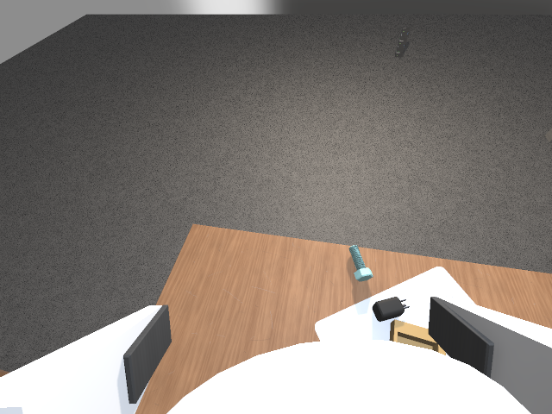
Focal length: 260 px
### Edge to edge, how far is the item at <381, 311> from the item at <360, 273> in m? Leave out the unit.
0.05

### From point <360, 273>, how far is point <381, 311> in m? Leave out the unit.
0.08

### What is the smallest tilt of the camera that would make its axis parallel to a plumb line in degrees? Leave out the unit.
38

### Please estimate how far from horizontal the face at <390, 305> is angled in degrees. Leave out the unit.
1

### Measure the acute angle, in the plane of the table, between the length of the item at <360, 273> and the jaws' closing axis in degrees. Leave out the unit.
83

